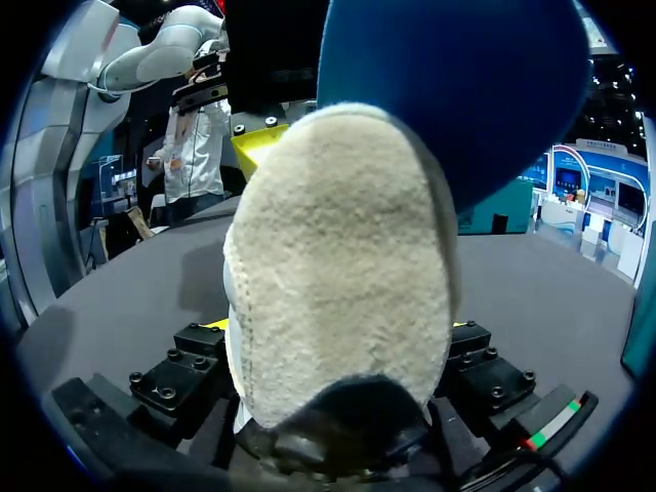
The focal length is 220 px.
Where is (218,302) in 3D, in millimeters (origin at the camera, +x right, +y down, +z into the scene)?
(-103, 61, 176)

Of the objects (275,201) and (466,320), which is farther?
(466,320)

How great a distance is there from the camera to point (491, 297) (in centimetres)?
17.6

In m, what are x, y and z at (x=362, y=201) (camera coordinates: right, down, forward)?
(0.007, -0.008, 0.046)

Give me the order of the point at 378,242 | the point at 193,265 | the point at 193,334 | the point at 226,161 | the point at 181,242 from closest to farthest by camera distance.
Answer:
the point at 378,242, the point at 193,334, the point at 193,265, the point at 181,242, the point at 226,161

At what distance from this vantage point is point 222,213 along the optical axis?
556mm

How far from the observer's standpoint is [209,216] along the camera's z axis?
52.0 cm

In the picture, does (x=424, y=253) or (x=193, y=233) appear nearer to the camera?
(x=424, y=253)

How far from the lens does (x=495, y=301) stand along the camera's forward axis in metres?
0.167

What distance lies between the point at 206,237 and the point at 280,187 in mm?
376

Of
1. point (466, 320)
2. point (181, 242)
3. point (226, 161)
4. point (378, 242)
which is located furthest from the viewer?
point (226, 161)

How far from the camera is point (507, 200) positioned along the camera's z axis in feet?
1.234

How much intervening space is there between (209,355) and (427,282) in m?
0.078

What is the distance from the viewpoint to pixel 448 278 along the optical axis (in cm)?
4.9

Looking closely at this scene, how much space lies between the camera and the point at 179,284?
0.644 feet

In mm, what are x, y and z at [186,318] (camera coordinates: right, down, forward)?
(-123, 70, 147)

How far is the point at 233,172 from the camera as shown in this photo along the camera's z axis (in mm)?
2410

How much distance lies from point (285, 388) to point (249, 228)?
4.2 cm

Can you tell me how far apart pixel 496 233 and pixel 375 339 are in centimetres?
51.8

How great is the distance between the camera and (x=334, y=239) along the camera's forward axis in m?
0.047

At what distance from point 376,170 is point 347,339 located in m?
0.038

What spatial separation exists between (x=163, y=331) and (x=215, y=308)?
0.055 m
